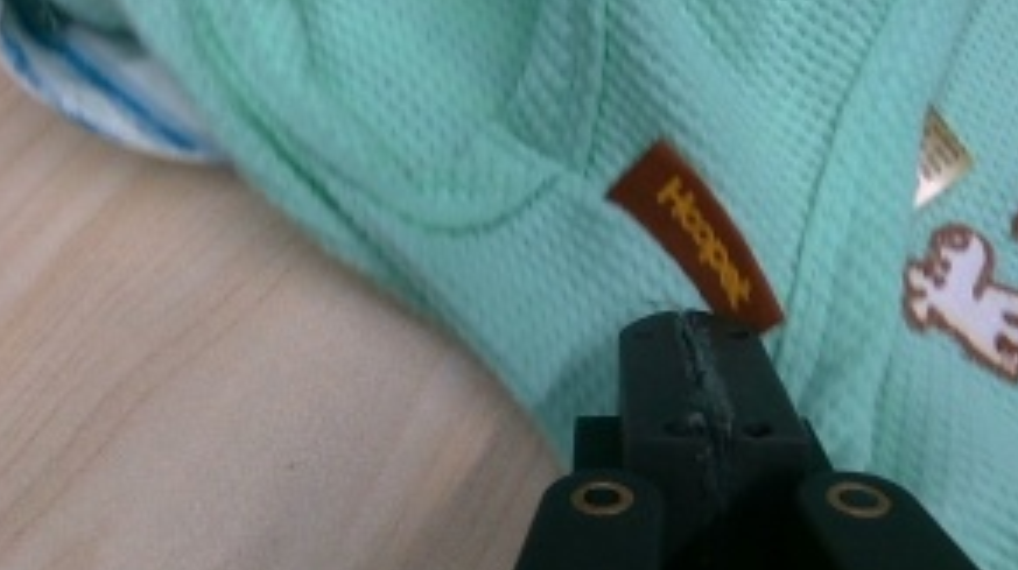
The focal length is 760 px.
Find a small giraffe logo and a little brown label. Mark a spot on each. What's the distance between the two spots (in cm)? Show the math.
Small giraffe logo: at (974, 298), depth: about 10.2 cm
Little brown label: at (704, 243), depth: about 9.7 cm
Offset across the image: about 3.8 cm
Depth offset = 10.2 - 9.7 = 0.5 cm
Distance = sqrt(offset across the image^2 + depth offset^2) = sqrt(3.8^2 + 0.5^2) = 3.8 cm
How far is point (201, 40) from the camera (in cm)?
11.0
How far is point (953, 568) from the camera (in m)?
0.061
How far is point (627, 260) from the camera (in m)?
0.098
